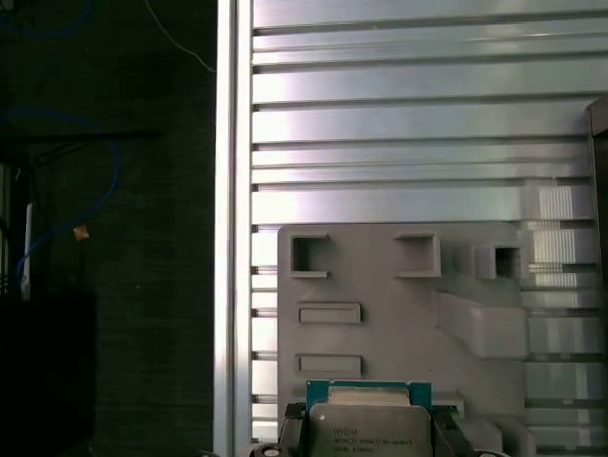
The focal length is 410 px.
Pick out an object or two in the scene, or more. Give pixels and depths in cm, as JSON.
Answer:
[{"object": "ribbed aluminium table", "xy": [387, 132], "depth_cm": 38.5}, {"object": "grey fixture plate", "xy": [387, 327], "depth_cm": 36.4}, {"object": "dark floor", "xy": [132, 234], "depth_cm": 126.4}]

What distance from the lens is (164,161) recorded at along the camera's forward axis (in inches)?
50.00

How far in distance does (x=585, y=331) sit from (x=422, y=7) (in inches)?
13.28

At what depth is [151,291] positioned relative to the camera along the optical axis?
1243 millimetres

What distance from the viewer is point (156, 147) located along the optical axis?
1.275m

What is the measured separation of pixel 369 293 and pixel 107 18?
1.404 meters

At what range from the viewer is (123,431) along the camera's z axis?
3.940 feet

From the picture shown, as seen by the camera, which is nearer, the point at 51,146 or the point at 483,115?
the point at 483,115

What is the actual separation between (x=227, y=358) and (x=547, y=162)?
35.0 cm

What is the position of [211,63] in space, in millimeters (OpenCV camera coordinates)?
(-296, -524, 1284)

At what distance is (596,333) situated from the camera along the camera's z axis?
13.93 inches

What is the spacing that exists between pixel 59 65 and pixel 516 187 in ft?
4.823

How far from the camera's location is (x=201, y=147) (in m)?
1.264

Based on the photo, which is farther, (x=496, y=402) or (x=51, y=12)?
(x=51, y=12)

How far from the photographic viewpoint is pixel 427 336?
0.360 meters

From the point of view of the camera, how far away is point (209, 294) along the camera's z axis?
1.224m

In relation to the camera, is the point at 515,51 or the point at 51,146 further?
the point at 51,146

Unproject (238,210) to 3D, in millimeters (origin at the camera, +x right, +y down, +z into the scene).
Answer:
(-63, -18, 391)
